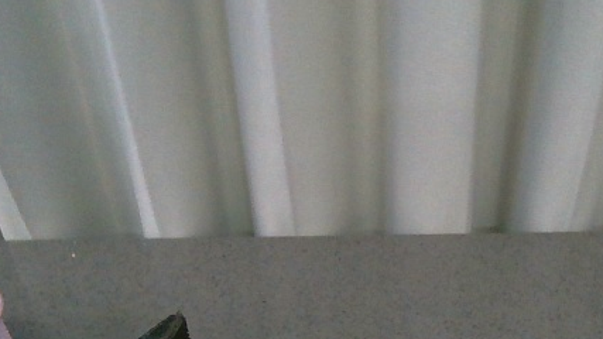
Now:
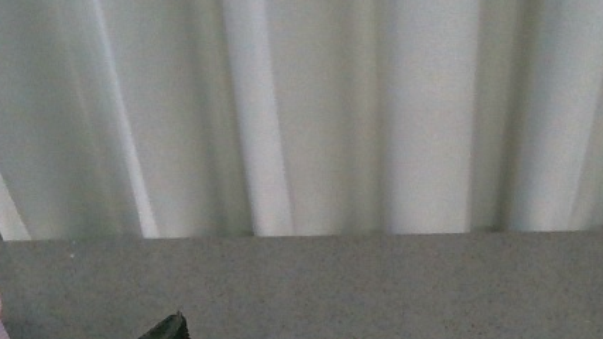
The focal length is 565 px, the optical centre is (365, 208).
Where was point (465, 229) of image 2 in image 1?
[466, 230]
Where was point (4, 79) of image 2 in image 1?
[6, 79]
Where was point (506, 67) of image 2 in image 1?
[507, 67]
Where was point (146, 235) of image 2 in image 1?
[147, 234]
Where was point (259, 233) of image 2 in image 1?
[260, 233]
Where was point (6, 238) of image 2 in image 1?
[7, 237]
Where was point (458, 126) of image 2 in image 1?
[459, 126]
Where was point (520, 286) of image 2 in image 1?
[521, 286]
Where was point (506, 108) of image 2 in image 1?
[507, 108]
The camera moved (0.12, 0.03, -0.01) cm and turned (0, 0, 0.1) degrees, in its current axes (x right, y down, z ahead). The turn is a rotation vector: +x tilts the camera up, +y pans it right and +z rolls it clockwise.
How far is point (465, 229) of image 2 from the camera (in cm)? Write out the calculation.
In image 1: (466, 230)
Lens distortion: small
Without the rotation = (466, 230) rotated by (0, 0, -0.1) degrees = (466, 230)
Disparity in x = 466 − 465 = 1 px, too small to triangulate
Depth ≈ 66.8 cm
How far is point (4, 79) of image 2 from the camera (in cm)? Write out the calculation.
In image 1: (6, 79)
Lens distortion: small
Without the rotation = (6, 79) rotated by (0, 0, -0.1) degrees = (6, 80)
Disparity in x = 6 − 4 = 2 px, too small to triangulate
Depth ≈ 55.6 cm
